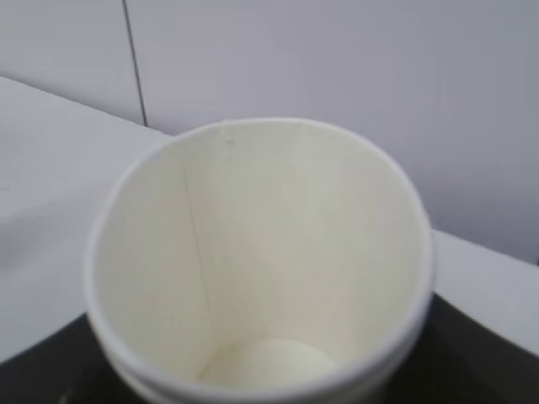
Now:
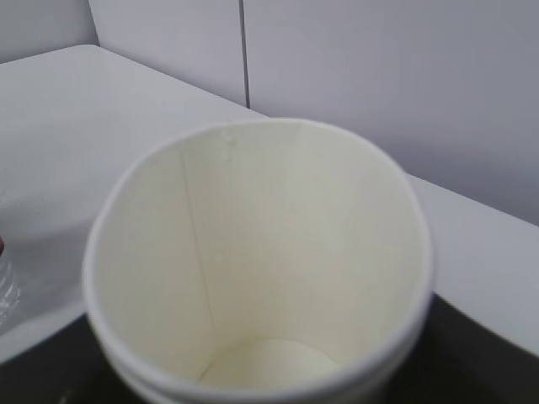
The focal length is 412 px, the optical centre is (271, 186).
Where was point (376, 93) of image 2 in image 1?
[261, 107]
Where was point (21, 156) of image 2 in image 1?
out of view
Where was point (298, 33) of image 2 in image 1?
[186, 52]
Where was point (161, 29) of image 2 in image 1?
[54, 52]
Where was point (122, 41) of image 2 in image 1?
[15, 66]
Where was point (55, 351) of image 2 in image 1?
on the gripper
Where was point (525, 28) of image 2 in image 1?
[372, 42]
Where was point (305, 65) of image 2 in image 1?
[195, 82]
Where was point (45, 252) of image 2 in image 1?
out of view
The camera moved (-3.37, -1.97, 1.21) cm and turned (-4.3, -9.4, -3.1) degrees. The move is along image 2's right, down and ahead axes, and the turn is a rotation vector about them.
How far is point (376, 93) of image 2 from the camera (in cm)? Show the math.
Same point in image 1: (261, 107)
Lens distortion: small
With the camera's turn undone = (261, 107) rotated by (4.3, 9.4, 3.1) degrees = (335, 75)
Parallax in x = 335 − 376 = -41 px
Pixels from centre = 335 − 271 = 64 px
Depth = (focal length × move right − pixels from centre × move ahead) ÷ parallax = (412 × (-3.37) − 64 × 1.21) ÷ (-41) = (-1388.44 − 77.44) ÷ (-41) = -1465.88 ÷ (-41) = 35.8 cm
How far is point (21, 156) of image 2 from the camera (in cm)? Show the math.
Same point in image 1: out of view, so can't triangulate
Depth ≈ 40.2 cm
